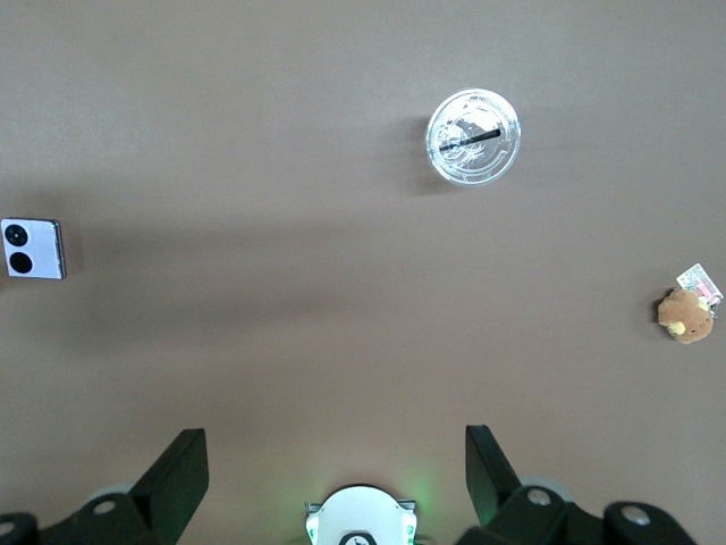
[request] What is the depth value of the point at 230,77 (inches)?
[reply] Approximately 22.4 in
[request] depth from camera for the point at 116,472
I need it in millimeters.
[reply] Approximately 742 mm
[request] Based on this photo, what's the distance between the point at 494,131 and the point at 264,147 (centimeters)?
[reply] Approximately 30.9 cm
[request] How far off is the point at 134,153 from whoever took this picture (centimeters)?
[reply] Approximately 59.7 cm
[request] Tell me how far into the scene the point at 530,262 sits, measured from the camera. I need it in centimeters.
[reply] Approximately 62.7 cm
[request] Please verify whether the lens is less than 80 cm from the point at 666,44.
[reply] Yes
